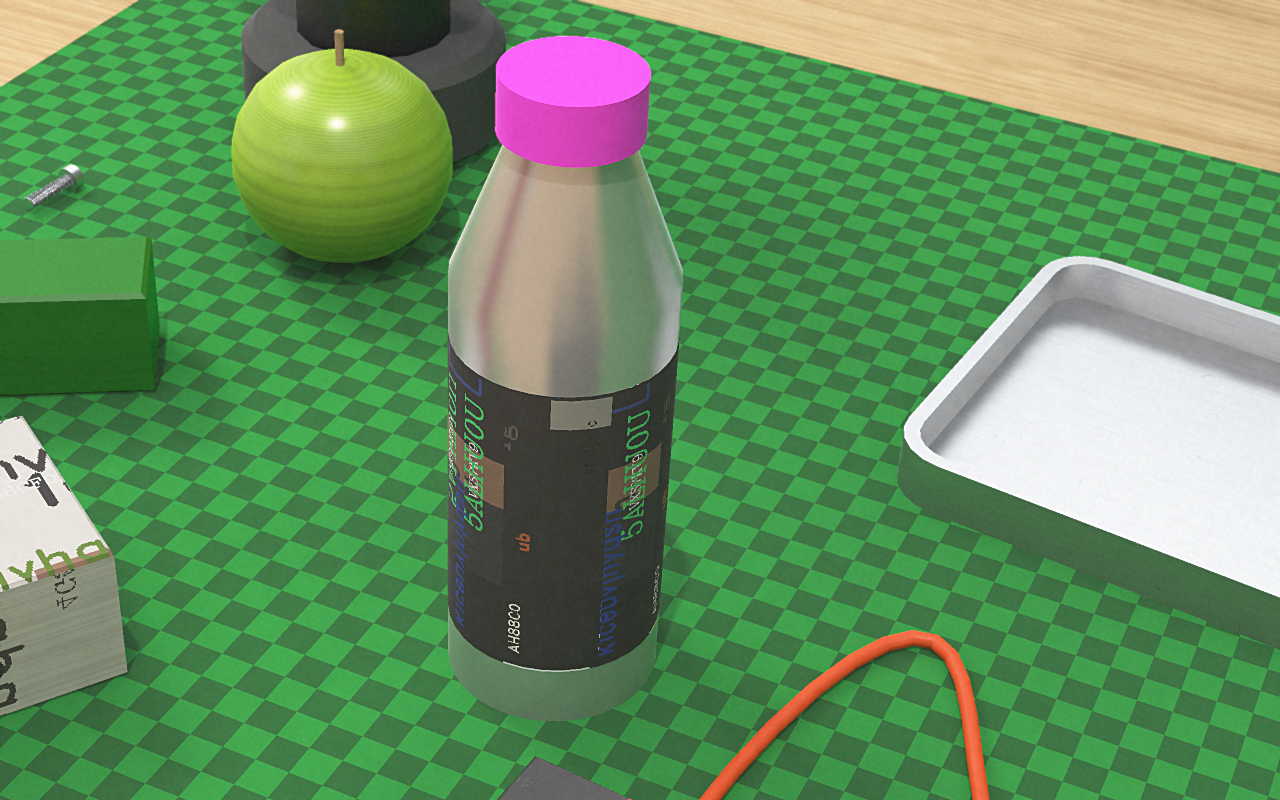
1. Estimate the distance from the camera to the bottle at (561, 391). Give it in cm. Format: JSON
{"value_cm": 43.4}
2. Is it the bolt at (64, 181) or the surface at (659, 385) that's farther from the camera? Format: JSON
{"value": "bolt at (64, 181)"}
3. Distance of the surface at (653, 658) from the lens? Give it in cm. Format: JSON
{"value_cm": 50.0}
